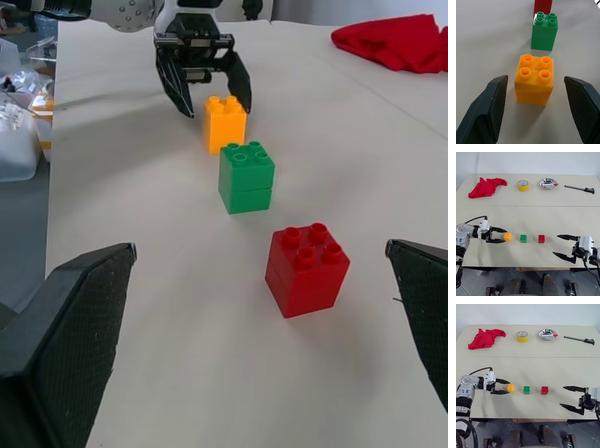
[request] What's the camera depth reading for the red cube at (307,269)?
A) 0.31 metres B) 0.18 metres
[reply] B) 0.18 metres
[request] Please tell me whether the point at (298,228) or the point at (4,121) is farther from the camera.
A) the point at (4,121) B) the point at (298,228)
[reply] A) the point at (4,121)
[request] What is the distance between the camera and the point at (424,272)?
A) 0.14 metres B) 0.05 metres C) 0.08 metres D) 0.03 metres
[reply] C) 0.08 metres
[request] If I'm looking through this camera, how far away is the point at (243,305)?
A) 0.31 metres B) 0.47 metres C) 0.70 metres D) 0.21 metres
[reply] D) 0.21 metres
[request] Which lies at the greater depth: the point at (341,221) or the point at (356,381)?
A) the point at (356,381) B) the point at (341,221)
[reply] B) the point at (341,221)
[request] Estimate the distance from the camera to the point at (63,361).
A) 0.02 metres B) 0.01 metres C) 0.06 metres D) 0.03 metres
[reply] C) 0.06 metres
